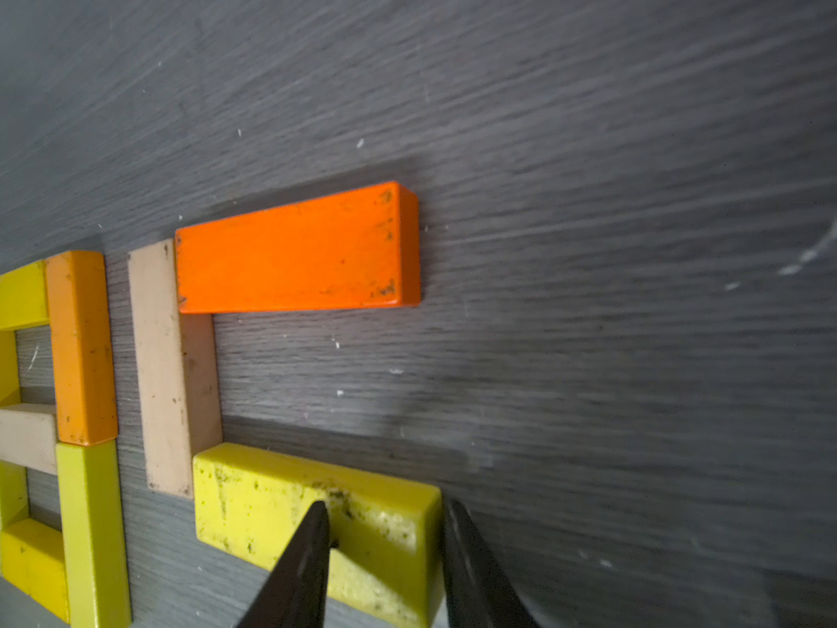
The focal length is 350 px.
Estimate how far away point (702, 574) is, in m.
0.072
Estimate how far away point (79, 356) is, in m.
0.169
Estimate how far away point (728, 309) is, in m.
0.068
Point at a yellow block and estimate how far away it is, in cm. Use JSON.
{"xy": [258, 489], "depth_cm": 10.8}
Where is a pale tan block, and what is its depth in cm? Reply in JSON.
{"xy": [174, 338], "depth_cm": 13.1}
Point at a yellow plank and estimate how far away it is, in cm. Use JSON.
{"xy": [87, 465], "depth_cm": 17.0}
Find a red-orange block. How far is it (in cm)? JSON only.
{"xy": [331, 251], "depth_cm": 9.5}
